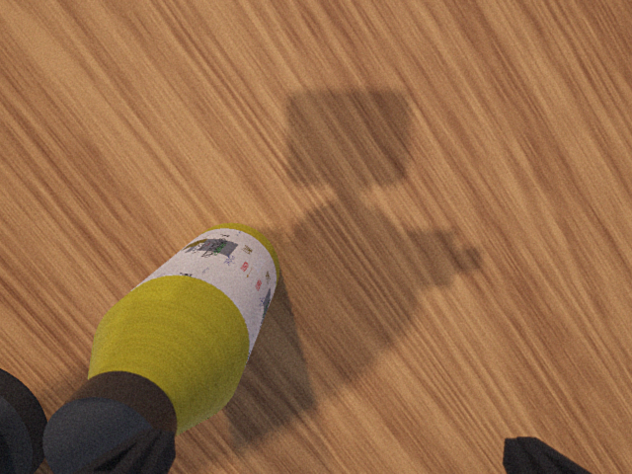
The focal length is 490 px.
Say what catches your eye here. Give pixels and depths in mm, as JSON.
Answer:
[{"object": "bottle", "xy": [169, 347], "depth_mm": 148}]

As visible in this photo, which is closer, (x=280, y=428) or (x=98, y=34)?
(x=98, y=34)

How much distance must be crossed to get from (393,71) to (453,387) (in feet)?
0.593

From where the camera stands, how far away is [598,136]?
0.251 m

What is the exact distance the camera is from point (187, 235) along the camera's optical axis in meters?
0.274

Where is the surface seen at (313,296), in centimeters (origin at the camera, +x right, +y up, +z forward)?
(-0.1, -3.4, 27.9)

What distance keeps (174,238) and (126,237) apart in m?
0.027

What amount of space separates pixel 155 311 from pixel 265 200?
0.395 ft

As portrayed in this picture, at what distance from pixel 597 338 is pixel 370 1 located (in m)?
0.220

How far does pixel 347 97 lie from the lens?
0.253 metres

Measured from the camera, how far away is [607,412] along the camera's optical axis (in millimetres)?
287

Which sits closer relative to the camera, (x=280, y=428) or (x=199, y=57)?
(x=199, y=57)

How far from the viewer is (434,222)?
266mm

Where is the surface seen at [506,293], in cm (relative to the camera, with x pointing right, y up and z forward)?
(10.6, -3.2, 27.3)

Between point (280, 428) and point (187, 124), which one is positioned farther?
point (280, 428)

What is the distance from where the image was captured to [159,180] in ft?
0.879

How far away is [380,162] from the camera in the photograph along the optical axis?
0.260m

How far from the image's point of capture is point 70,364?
0.297m
